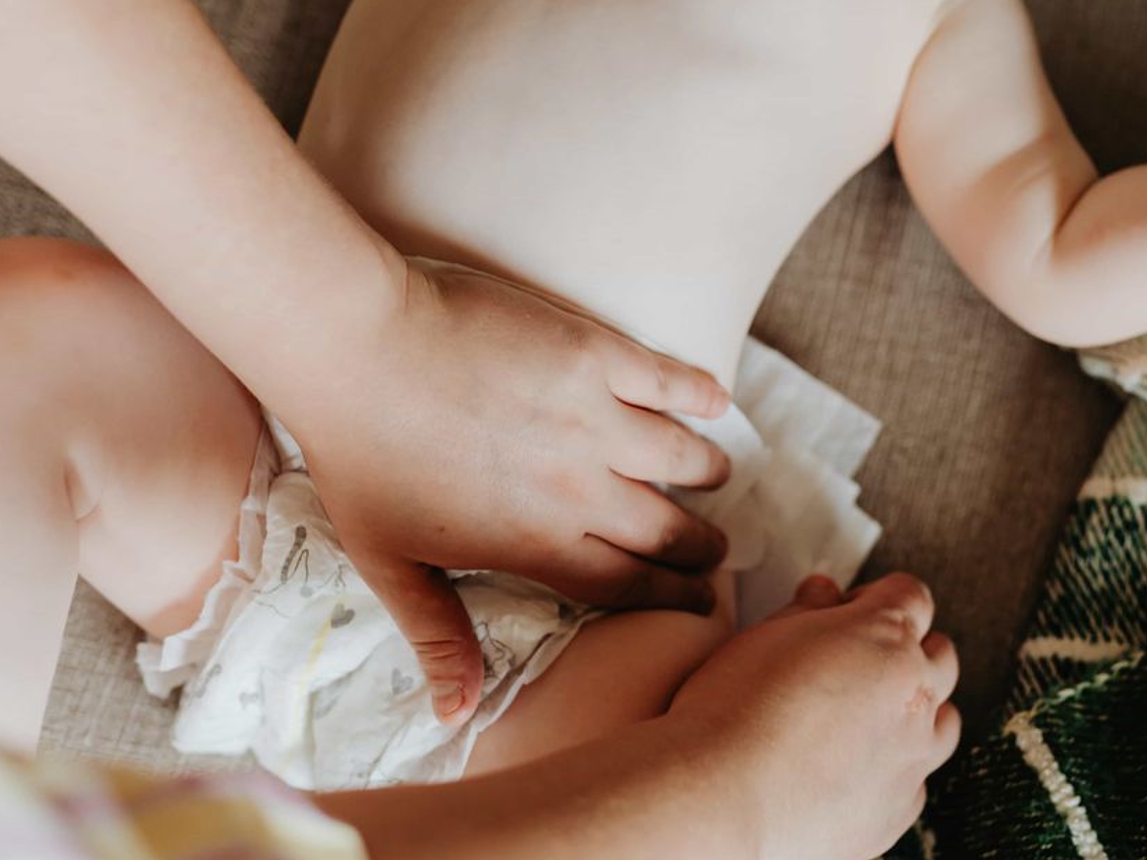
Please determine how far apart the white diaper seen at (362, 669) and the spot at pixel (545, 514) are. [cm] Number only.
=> 8.1
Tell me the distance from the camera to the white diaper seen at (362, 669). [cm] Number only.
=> 54.4
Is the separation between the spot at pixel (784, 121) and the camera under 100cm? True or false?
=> true
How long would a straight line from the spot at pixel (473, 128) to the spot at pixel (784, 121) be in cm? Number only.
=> 10.9
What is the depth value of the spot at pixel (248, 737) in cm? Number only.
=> 55.6
